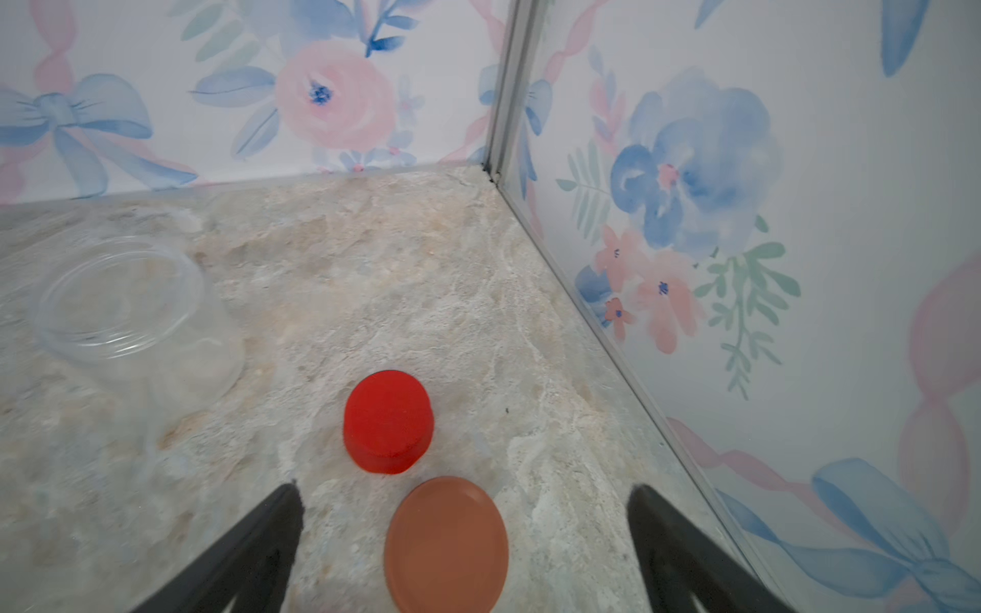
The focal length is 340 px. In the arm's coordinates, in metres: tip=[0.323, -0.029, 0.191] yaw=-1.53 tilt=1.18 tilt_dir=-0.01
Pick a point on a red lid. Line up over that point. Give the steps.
Red lid: at (388, 420)
Going straight down, the gripper lands at: (437, 571)
Gap right in the picture: about -0.044 m
Gap up in the picture: about 0.084 m
Picture right, in the arm's axes = (cos(yaw), sin(yaw)) = (cos(-1.53), sin(-1.53)) = (0.041, -0.999)
Picture up, in the arm's axes = (-sin(yaw), cos(yaw)) = (0.999, 0.041)
Move = gap right * picture right + gap up * picture up = -0.044 * (0.041, -0.999) + 0.084 * (0.999, 0.041) = (0.082, 0.047) m
Target = tip + move = (0.323, -0.029) + (0.082, 0.047) = (0.405, 0.018) m
Distance to move = sqrt(0.082^2 + 0.047^2) = 0.095 m
Lined up before moving (within 0.02 m)? 0.095 >= 0.02, so no
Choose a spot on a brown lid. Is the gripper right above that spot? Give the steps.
Brown lid: at (446, 541)
Going straight down, the gripper lands at: (437, 571)
Gap right in the picture: about 0.006 m
Gap up in the picture: about 0.015 m
Picture right, in the arm's axes = (cos(yaw), sin(yaw)) = (cos(-1.53), sin(-1.53)) = (0.041, -0.999)
Picture up, in the arm's axes = (-sin(yaw), cos(yaw)) = (0.999, 0.041)
Move = gap right * picture right + gap up * picture up = 0.006 * (0.041, -0.999) + 0.015 * (0.999, 0.041) = (0.015, -0.005) m
Target = tip + move = (0.323, -0.029) + (0.015, -0.005) = (0.338, -0.034) m
Distance to move = sqrt(0.015^2 + (-0.005)^2) = 0.016 m
Lined up (within 0.02 m)? 0.016 < 0.02, so yes
